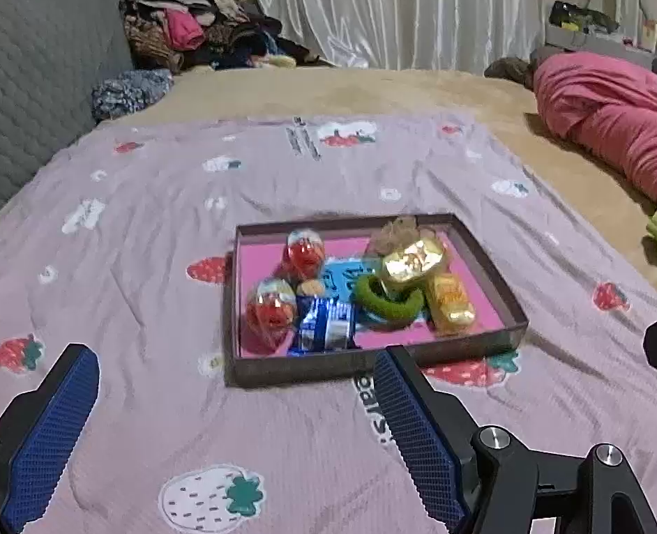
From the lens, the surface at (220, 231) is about 58 cm away.
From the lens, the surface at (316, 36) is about 227 cm away.
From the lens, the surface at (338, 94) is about 124 cm away.
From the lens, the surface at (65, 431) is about 8 cm away.
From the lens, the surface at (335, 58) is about 231 cm away.
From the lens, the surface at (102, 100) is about 110 cm away.
